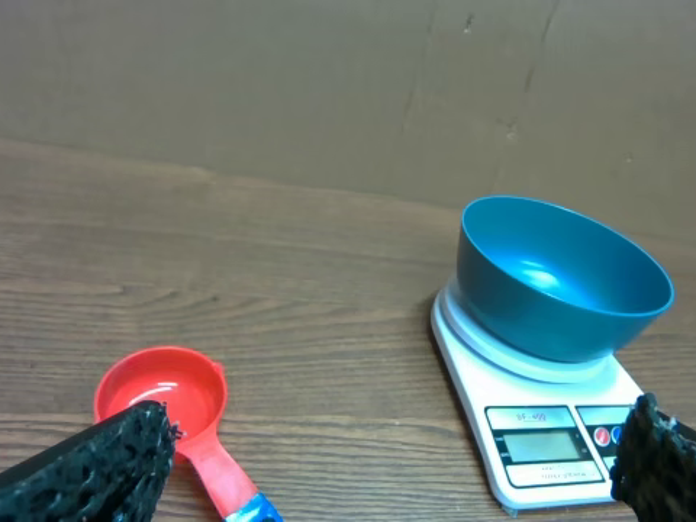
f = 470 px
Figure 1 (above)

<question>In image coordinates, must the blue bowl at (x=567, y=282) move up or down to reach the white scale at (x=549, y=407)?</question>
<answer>down</answer>
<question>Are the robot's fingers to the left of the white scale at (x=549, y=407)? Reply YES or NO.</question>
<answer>YES</answer>
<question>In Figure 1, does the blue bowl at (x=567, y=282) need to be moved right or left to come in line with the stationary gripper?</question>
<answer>left</answer>
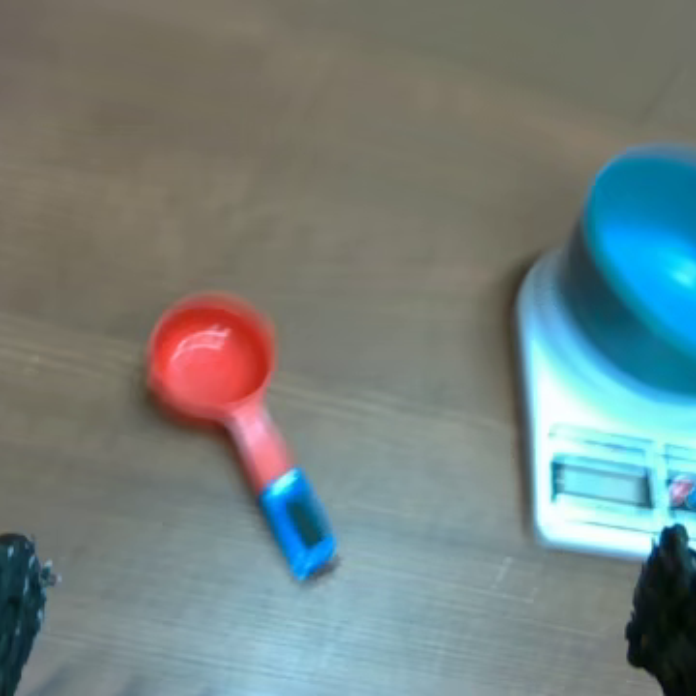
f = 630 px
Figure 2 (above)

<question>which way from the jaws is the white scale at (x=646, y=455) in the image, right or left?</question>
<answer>right</answer>
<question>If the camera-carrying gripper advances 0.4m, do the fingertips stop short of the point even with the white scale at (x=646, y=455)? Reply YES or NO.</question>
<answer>NO</answer>
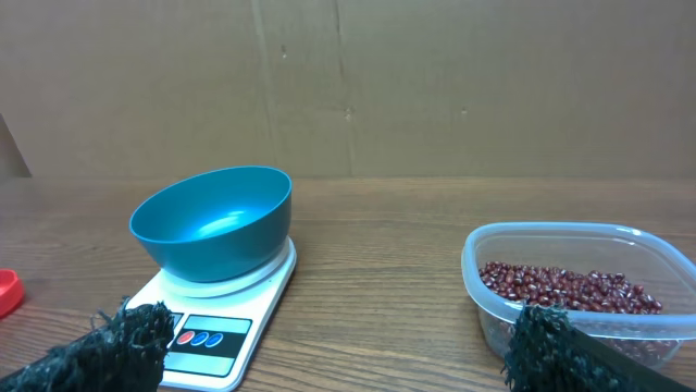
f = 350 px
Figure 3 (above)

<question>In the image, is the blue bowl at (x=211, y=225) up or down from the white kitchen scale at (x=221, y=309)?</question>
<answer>up</answer>
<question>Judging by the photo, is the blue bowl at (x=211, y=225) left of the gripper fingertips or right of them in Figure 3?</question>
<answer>left</answer>
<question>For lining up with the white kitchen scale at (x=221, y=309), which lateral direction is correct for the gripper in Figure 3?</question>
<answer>left</answer>
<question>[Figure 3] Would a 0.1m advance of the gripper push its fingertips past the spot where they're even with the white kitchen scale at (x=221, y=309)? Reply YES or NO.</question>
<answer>NO</answer>
